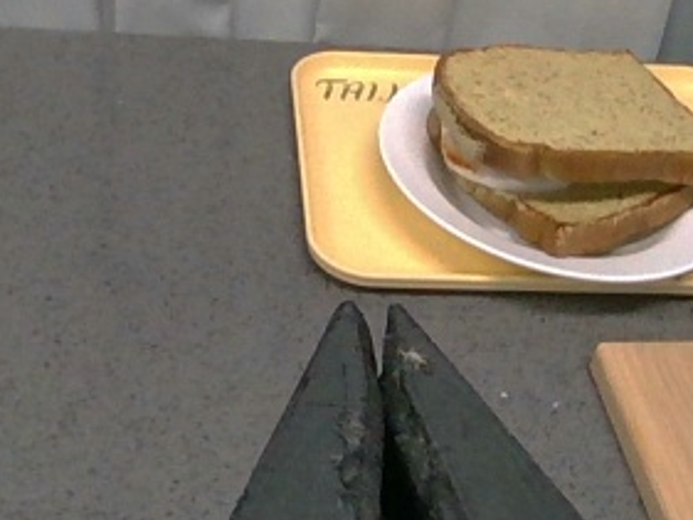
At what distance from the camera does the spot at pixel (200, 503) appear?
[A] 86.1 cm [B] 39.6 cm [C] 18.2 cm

B

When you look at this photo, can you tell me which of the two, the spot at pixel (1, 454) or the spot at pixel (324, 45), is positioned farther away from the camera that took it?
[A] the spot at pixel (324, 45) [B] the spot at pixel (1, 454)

A

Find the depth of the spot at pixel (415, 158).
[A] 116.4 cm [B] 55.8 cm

B

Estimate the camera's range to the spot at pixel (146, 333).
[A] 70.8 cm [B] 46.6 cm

B

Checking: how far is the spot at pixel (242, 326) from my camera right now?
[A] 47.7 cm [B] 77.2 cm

A

